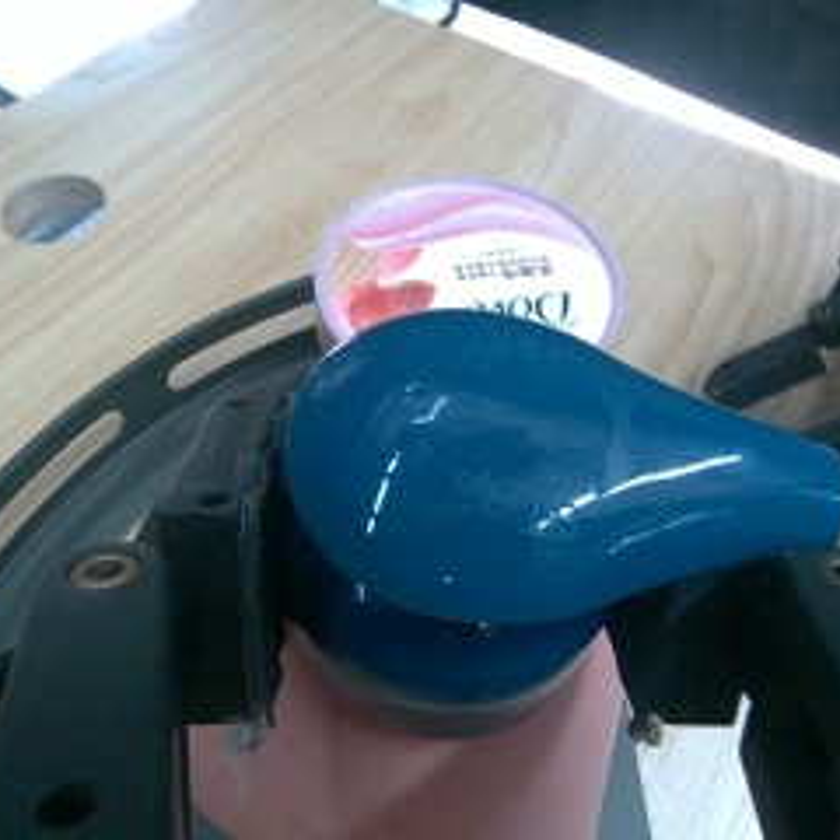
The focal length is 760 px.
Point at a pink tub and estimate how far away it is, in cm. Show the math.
Location: (470, 267)
Edges: (316, 265), (606, 261)
Size in the image = √((606 − 316)² + (265 − 261)²) = 290 px
Physical size ≈ 9.2 cm
Distance = focal length × physical size ÷ size in the image = 760 × 9.2 ÷ 290 = 24.1 cm
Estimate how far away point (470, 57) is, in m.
0.438
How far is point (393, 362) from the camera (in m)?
0.084
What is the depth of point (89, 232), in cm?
35.5
